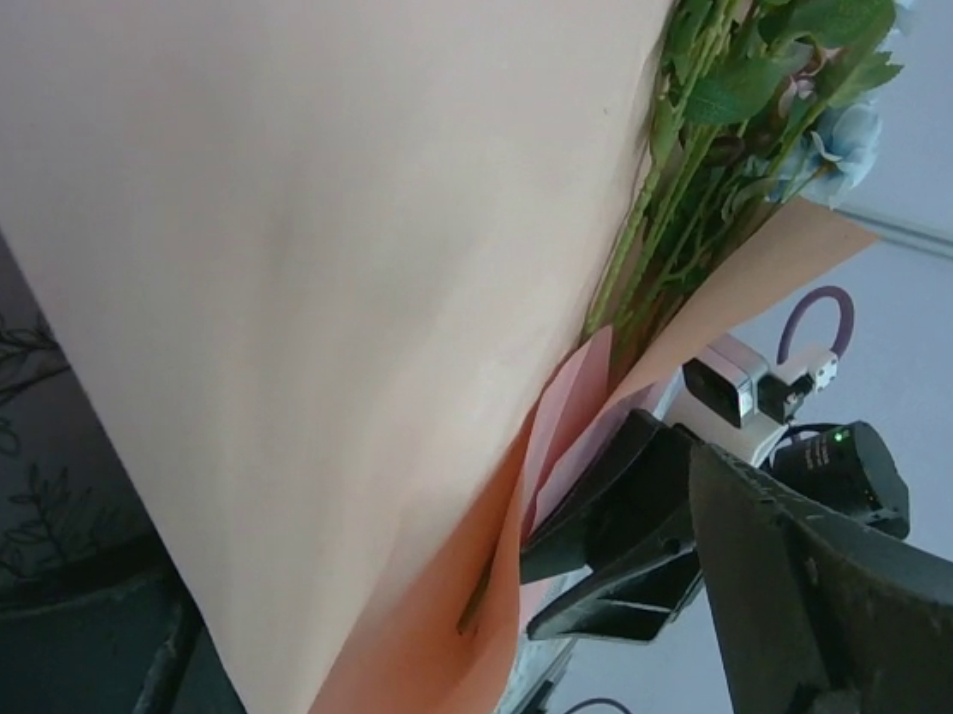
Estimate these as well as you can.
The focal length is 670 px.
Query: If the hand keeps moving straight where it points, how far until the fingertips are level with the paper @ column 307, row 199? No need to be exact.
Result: 23 millimetres.
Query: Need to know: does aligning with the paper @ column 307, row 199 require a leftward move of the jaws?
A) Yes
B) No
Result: A
